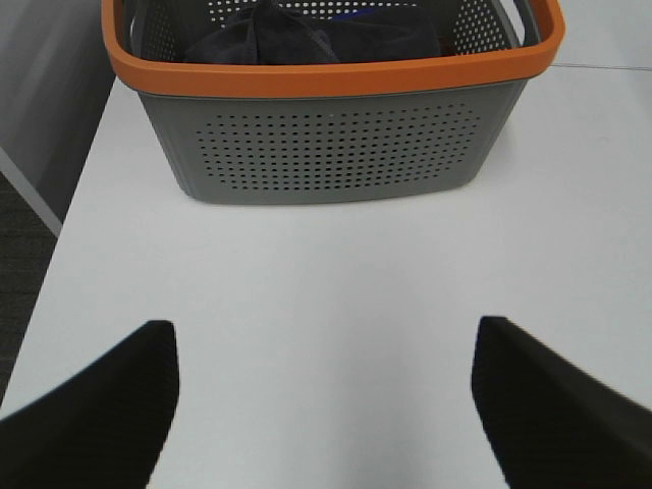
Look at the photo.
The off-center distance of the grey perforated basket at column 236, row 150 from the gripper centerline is 73 millimetres to the left.
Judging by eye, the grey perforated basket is 451 millimetres from the camera.
